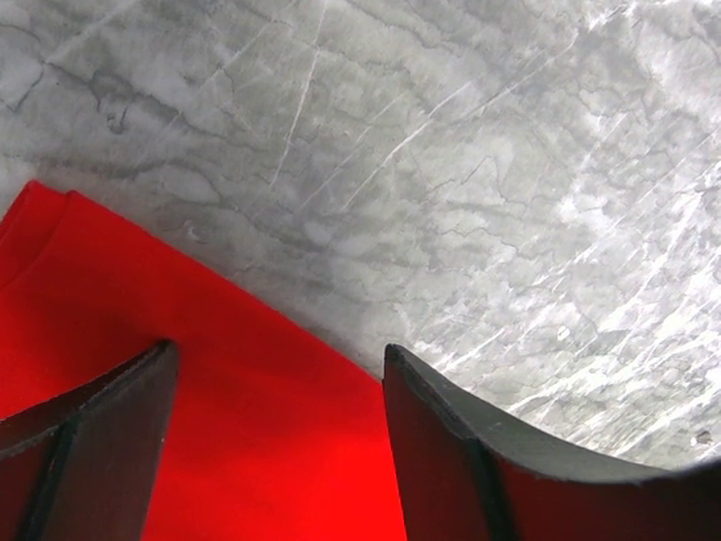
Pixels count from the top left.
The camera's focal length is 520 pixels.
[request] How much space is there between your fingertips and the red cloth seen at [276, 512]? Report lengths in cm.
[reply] 8.6
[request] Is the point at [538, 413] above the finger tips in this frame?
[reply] no
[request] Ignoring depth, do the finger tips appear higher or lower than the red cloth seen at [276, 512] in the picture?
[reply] higher
